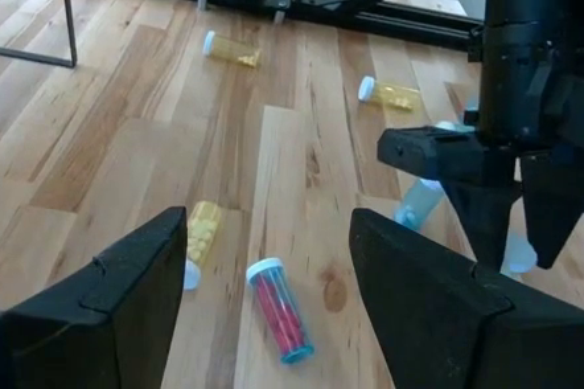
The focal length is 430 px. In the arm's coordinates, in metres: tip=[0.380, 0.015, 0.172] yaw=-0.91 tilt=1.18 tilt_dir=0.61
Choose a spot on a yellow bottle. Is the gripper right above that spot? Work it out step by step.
Yellow bottle: pixel (200, 234)
Spot straight below the gripper: below the picture
Error right in the picture ≈ -0.016 m
Error up in the picture ≈ 0.128 m
Picture right, in the arm's axes = (cos(yaw), sin(yaw)) = (cos(-0.91), sin(-0.91)) = (0.614, -0.790)
Picture up, in the arm's axes = (-sin(yaw), cos(yaw)) = (0.790, 0.614)
Move = error right × picture right + error up × picture up = -0.016 × (0.614, -0.790) + 0.128 × (0.790, 0.614) = (0.091, 0.091) m
Goal = tip + move = (0.380, 0.015) + (0.091, 0.091) = (0.471, 0.106) m
Length of the move = √(0.091² + 0.091²) = 0.129 m
Lined up (within 0.02 m)? 0.129 ≥ 0.02, so no
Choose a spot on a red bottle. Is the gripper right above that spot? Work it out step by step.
Red bottle: pixel (278, 307)
Spot straight below the gripper: below the picture
Error right in the picture ≈ 0.038 m
Error up in the picture ≈ 0.067 m
Picture right, in the arm's axes = (cos(yaw), sin(yaw)) = (cos(-0.91), sin(-0.91)) = (0.614, -0.790)
Picture up, in the arm's axes = (-sin(yaw), cos(yaw)) = (0.790, 0.614)
Move = error right × picture right + error up × picture up = 0.038 × (0.614, -0.790) + 0.067 × (0.790, 0.614) = (0.076, 0.011) m
Goal = tip + move = (0.380, 0.015) + (0.076, 0.011) = (0.456, 0.026) m
Length of the move = √(0.076² + 0.011²) = 0.077 m
Lined up (within 0.02 m)? 0.077 ≥ 0.02, so no
